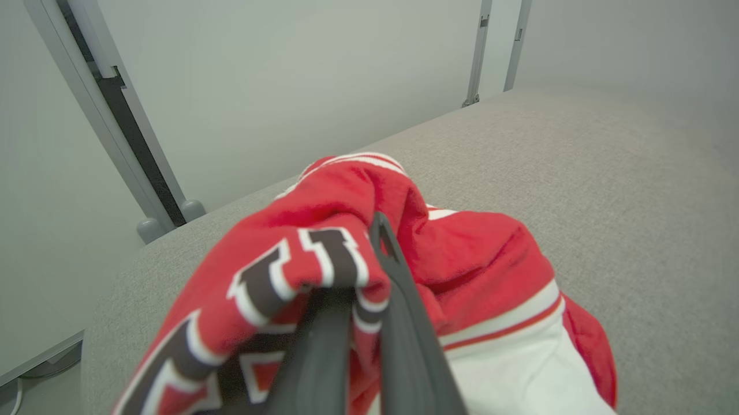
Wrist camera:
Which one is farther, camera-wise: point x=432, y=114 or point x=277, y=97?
point x=432, y=114
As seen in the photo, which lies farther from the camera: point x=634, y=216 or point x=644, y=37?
point x=644, y=37
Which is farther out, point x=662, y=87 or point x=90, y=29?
point x=662, y=87
